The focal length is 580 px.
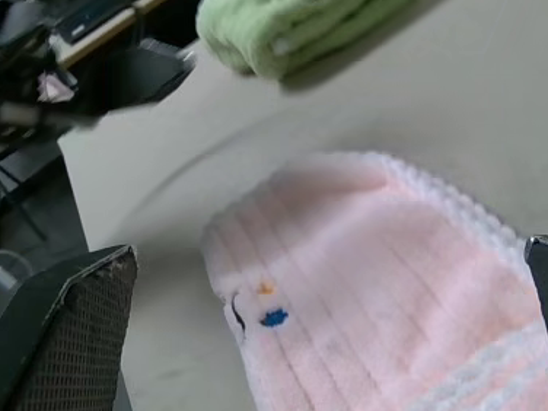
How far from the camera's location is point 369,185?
29.6 cm

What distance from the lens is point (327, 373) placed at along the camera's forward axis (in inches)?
8.70

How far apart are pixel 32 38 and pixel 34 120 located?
0.067m

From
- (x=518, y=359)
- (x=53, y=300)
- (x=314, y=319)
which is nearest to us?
(x=53, y=300)

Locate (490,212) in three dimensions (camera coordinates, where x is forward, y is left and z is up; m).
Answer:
(0.243, -0.092, -0.003)

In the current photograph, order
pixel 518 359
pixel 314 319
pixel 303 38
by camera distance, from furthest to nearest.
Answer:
pixel 303 38 → pixel 314 319 → pixel 518 359

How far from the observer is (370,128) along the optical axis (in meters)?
0.345

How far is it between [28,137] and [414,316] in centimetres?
19.9

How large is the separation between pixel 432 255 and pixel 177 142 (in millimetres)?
291

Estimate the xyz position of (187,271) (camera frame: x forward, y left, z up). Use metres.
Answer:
(0.326, 0.049, -0.038)

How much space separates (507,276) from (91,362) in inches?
6.85

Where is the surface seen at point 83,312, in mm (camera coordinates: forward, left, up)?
(77, 25, -14)

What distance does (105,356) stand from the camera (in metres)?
0.085

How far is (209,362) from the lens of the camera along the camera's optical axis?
26.2cm

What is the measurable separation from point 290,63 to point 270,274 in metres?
0.216

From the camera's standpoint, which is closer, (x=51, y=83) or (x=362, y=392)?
(x=362, y=392)

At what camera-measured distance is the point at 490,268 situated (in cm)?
21.8

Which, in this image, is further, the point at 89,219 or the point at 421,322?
the point at 89,219

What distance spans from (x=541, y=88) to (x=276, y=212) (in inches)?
5.96

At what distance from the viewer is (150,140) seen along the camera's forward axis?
50.9cm

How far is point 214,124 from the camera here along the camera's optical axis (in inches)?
18.41

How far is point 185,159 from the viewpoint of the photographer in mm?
444
